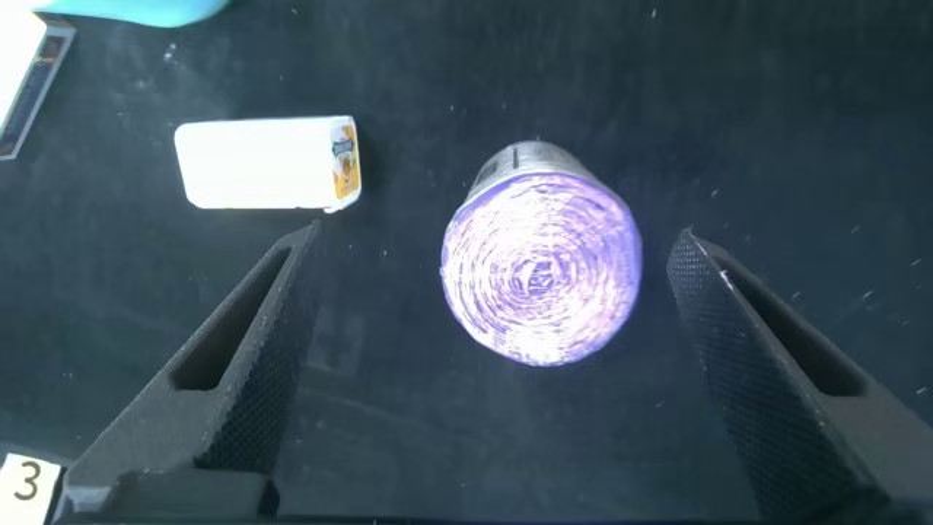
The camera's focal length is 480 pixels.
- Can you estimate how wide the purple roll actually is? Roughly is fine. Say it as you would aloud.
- Six centimetres
